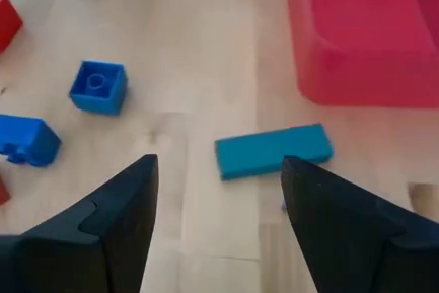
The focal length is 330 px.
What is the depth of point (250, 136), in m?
0.214
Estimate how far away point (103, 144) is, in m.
0.233
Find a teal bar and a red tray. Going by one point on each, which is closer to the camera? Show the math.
Teal bar: pixel (274, 151), depth ≈ 20.8 cm
Red tray: pixel (389, 14), depth ≈ 27.9 cm
Depths: 20.8 < 27.9
Answer: teal bar
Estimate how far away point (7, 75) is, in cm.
27.0
